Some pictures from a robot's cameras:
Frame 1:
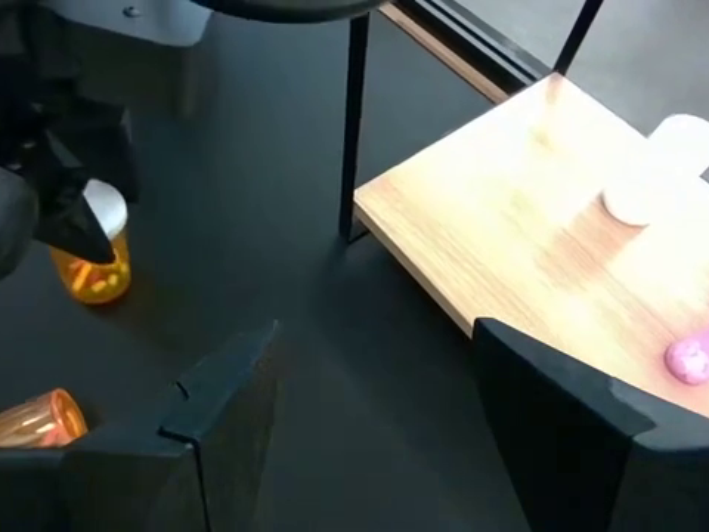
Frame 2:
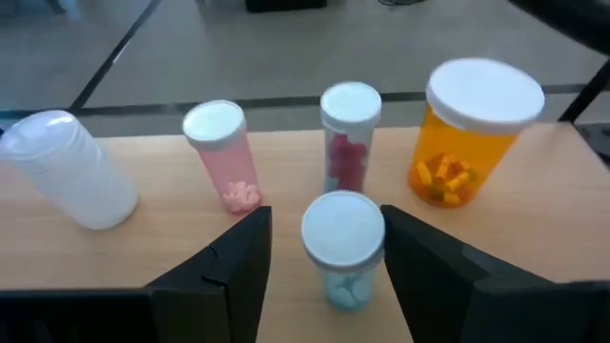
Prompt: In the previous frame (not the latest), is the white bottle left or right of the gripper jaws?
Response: right

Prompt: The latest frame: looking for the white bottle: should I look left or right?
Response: left

